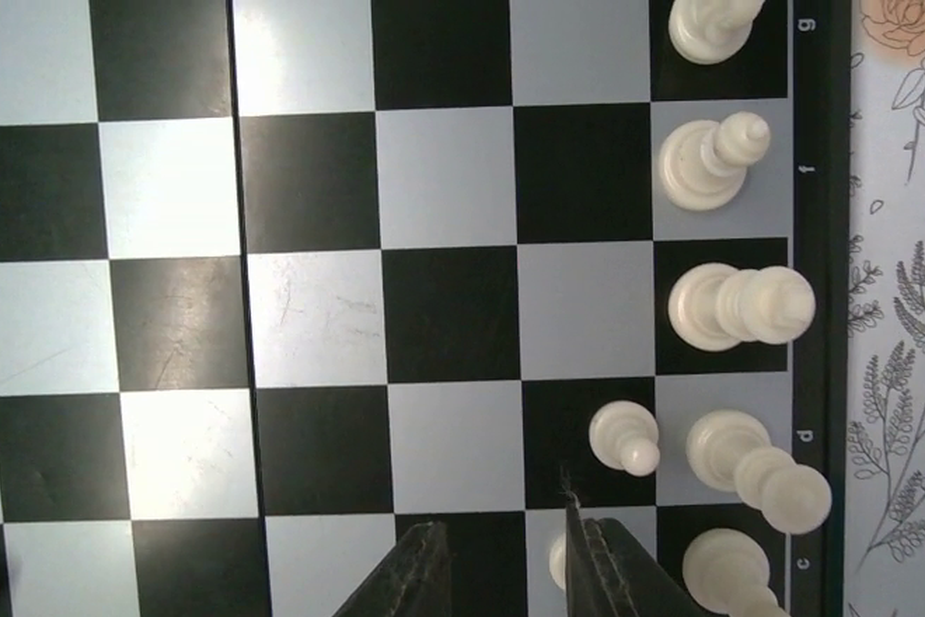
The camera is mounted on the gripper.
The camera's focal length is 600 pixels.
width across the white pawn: 16 millimetres
